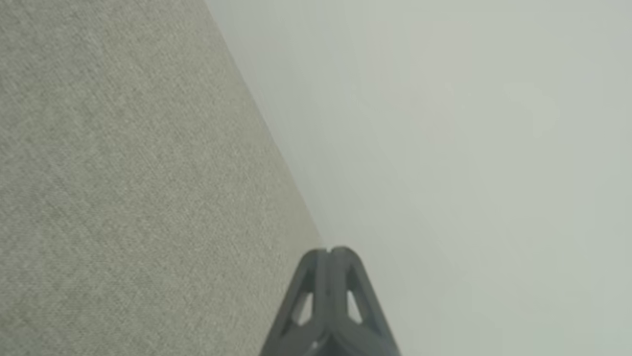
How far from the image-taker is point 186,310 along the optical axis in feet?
0.763

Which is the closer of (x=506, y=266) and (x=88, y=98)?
(x=88, y=98)

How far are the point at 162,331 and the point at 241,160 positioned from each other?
0.470 feet

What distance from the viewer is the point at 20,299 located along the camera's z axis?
6.35 inches

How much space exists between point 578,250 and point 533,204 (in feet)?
0.382

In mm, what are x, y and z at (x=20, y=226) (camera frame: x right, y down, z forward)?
(-104, 17, 169)

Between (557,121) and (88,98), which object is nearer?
(88,98)

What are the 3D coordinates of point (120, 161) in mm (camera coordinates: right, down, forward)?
(-89, -7, 223)

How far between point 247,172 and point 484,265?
52.3 cm

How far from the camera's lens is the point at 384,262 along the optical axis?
0.750m

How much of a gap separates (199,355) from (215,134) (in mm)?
140

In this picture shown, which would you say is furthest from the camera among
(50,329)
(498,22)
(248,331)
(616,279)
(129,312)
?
(616,279)

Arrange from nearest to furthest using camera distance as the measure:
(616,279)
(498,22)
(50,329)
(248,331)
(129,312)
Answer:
1. (50,329)
2. (129,312)
3. (248,331)
4. (498,22)
5. (616,279)

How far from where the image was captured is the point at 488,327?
790 mm

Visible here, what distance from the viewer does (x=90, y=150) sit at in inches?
8.22

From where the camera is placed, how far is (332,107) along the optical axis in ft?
2.083

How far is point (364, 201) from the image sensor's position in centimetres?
70.0

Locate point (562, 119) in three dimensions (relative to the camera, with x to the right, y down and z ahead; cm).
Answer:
(32.0, -7.7, 59.5)

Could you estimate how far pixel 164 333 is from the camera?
0.214 meters

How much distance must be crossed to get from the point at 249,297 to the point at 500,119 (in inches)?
17.87

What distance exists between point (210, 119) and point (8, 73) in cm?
13.5

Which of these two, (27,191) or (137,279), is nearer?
(27,191)

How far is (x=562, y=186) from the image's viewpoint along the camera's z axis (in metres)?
0.639
